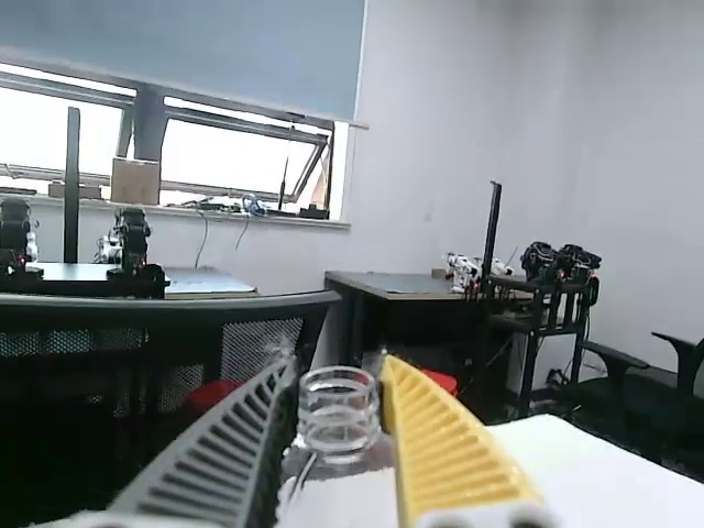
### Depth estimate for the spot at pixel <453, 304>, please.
About 8.5 ft

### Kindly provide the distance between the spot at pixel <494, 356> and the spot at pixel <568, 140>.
About 4.2 ft

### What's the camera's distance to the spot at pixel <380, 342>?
About 7.9 ft

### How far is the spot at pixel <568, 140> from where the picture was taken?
About 9.0 ft

